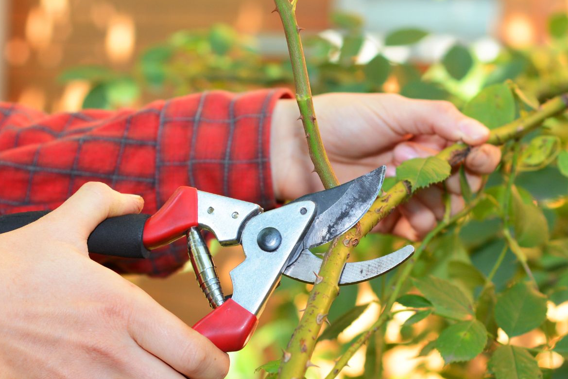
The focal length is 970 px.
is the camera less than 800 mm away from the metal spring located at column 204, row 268 Yes
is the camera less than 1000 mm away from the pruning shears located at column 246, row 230 Yes
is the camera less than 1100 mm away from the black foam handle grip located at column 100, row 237 Yes
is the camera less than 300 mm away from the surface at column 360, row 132 No
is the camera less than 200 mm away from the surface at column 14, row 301 No
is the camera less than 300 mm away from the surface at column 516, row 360 No
